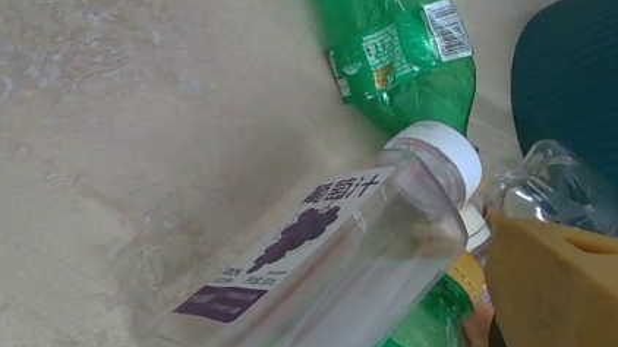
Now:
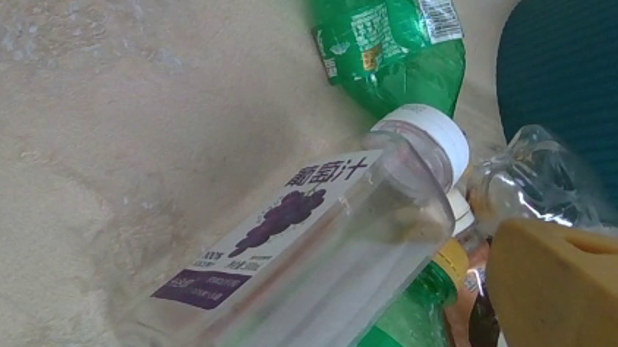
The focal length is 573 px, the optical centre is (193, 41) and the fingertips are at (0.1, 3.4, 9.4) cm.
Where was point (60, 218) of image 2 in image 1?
[85, 237]
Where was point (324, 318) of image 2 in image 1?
[339, 331]
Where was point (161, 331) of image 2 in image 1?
[183, 345]
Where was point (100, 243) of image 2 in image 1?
[123, 261]
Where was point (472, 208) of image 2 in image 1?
[488, 223]
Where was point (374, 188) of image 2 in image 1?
[387, 203]
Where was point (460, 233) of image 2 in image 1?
[476, 248]
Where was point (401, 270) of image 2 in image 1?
[415, 283]
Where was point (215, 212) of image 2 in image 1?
[233, 229]
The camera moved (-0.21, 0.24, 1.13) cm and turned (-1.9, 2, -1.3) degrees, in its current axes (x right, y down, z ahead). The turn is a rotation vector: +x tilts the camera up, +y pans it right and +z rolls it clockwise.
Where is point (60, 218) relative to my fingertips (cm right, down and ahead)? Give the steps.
In image 1: (85, 237)
Lens distortion: small
Without the rotation = (85, 237) rotated by (1.9, -2, 1.3) degrees = (61, 215)
Disparity in y = 215 - 218 = -3 px, too small to triangulate
Depth by eye ≈ 21.6 cm
Right of the camera = (x - centre x) · depth / focal length = (60 - 193) · 21.6 / 573 = -5.0 cm
Down from the camera = (y - centre y) · depth / focal length = (218 - 41) · 21.6 / 573 = 6.7 cm
Offset = (right, down, depth) - fingertips = (-5.0, 6.7, 21.6) - (0.1, 3.4, 9.4) = (-5.1, 3.3, 12.2) cm
Between the fingers? no
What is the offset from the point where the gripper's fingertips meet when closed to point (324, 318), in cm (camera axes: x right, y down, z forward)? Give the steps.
In image 1: (339, 331)
Lens distortion: small
Without the rotation = (339, 331) rotated by (1.9, -2, 1.3) degrees = (310, 308)
Disparity in x = 310 - 324 = -14 px
Pixels from centre = 310 - 193 = 117 px
Depth = (focal length · move right - pixels from centre · move ahead) / disparity = (573 · (-0.21) - 117 · 1.13) / (-14) = (-120.33 - 132.21) / (-14) = -252.54 / (-14) = 18.0 cm
Right of the camera = (x - centre x) · depth / focal length = (324 - 193) · 18.0 / 573 = 4.1 cm
Down from the camera = (y - centre y) · depth / focal length = (318 - 41) · 18.0 / 573 = 8.7 cm
Offset = (right, down, depth) - fingertips = (4.1, 8.7, 18.0) - (0.1, 3.4, 9.4) = (4.0, 5.3, 8.6) cm
Between the fingers? no
